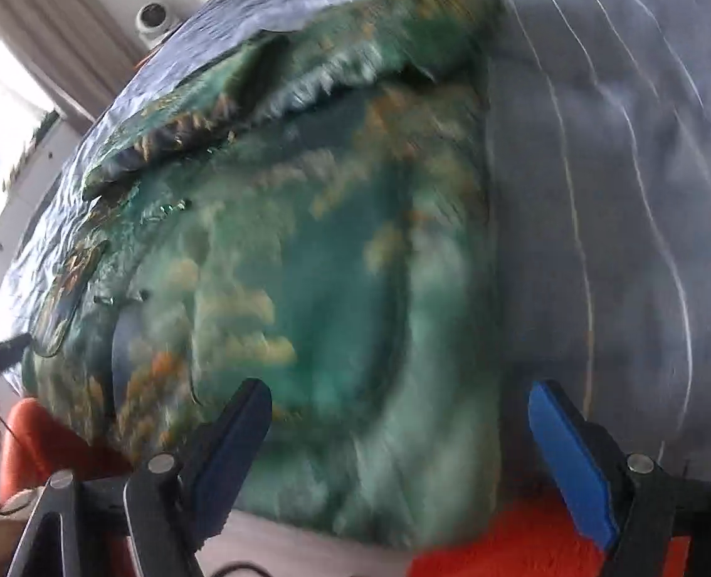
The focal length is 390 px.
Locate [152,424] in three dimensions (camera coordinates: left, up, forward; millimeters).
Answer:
(149, -98, 239)

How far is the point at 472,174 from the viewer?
191 millimetres

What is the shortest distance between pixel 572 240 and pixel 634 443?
0.364 ft

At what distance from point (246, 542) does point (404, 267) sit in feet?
2.868

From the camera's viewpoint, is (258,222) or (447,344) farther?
(258,222)

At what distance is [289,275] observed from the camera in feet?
0.673

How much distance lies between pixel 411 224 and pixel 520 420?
4.21 inches

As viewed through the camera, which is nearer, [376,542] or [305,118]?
[376,542]

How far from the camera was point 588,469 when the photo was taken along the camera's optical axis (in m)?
0.066

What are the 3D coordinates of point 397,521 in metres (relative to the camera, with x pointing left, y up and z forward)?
(-0.015, -0.095, 0.135)

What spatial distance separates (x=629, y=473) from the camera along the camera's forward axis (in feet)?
0.193

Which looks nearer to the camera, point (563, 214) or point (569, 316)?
point (569, 316)

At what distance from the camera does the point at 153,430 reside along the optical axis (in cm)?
23.8

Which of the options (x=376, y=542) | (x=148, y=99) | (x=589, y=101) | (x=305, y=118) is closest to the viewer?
(x=376, y=542)

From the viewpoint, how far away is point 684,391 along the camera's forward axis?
0.409 ft

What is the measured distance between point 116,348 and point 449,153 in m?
0.286

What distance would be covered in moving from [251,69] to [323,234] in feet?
0.902

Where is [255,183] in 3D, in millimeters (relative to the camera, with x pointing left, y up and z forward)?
(74, 75, 267)

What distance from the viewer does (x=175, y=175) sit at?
38.4 cm

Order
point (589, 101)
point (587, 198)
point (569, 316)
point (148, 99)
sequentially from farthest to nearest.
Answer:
point (148, 99) > point (589, 101) > point (587, 198) > point (569, 316)

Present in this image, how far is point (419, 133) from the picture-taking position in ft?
0.721

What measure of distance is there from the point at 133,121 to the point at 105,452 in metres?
0.467

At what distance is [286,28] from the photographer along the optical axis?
55.8 centimetres
